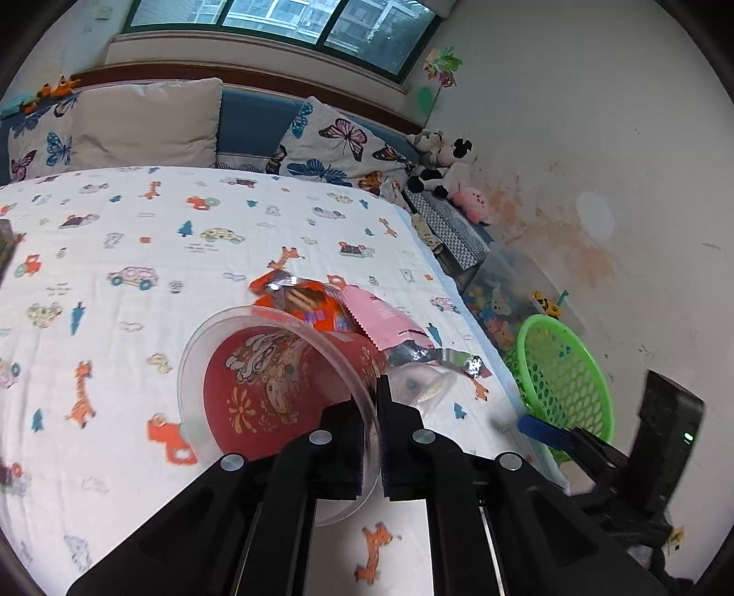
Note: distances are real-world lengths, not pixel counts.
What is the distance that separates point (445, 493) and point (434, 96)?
5.596 feet

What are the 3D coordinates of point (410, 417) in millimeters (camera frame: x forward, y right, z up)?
(88, 15, -35)

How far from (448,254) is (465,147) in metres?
0.527

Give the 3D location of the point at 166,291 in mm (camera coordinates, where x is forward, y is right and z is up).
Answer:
(202, -174, 18)

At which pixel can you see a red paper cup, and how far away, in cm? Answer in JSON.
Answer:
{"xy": [275, 390], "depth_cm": 13.7}

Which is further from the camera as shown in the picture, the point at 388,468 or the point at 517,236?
the point at 517,236

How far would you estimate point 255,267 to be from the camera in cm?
26.8

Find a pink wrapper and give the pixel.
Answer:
[381,317]

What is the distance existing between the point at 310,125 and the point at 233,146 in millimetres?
307

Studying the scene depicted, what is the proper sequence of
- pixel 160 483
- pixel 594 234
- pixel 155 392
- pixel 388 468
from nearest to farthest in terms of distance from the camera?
pixel 388 468 → pixel 160 483 → pixel 155 392 → pixel 594 234

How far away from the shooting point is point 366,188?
1.045 meters

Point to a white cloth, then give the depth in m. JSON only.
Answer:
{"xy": [138, 257], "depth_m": 0.205}

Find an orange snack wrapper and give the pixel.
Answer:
(298, 303)

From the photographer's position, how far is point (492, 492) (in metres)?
0.059

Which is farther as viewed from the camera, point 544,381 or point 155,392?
point 544,381

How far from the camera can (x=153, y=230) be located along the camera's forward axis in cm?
23.4

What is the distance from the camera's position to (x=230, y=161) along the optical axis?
2.921 ft

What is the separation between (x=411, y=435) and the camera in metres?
0.079

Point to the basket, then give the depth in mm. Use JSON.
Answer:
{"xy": [564, 381], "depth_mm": 450}

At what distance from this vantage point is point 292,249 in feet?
1.023

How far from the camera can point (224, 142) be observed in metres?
0.829

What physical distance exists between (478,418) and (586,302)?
0.900 metres
